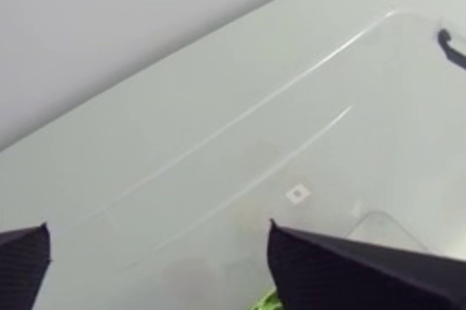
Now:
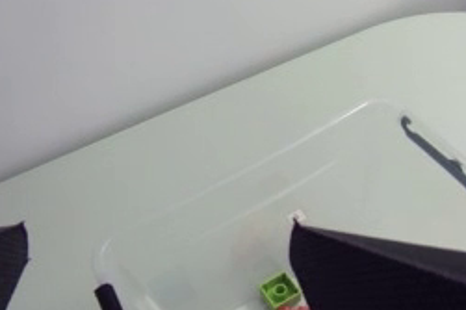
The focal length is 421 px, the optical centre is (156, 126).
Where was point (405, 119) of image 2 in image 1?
[444, 34]
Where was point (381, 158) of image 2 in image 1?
[411, 96]
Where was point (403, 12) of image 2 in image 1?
out of view
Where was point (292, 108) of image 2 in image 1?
[271, 59]
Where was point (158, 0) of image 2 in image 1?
out of view
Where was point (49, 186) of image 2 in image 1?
out of view
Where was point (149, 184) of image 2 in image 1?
[102, 174]
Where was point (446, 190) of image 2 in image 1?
out of view
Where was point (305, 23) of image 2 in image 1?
out of view
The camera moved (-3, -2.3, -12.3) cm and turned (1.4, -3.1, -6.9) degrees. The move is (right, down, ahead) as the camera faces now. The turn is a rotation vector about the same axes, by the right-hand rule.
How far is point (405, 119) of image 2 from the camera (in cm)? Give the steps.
Same point in image 1: (444, 34)
Lens distortion: too large to triangulate
Estimated depth ≈ 31.3 cm
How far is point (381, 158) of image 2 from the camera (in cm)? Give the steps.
Same point in image 1: (411, 96)
Lens distortion: too large to triangulate
Estimated depth ≈ 35.1 cm
